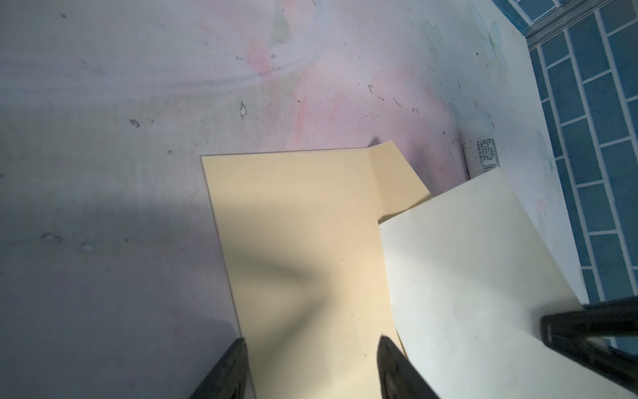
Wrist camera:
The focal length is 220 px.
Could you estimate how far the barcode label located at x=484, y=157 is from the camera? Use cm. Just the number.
21.7

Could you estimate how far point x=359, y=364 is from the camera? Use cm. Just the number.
12.8

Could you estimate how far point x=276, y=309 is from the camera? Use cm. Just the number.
11.0

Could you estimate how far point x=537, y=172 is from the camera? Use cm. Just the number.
36.6

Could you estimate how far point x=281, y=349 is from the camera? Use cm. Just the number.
10.8

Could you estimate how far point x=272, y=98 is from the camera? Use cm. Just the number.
12.8

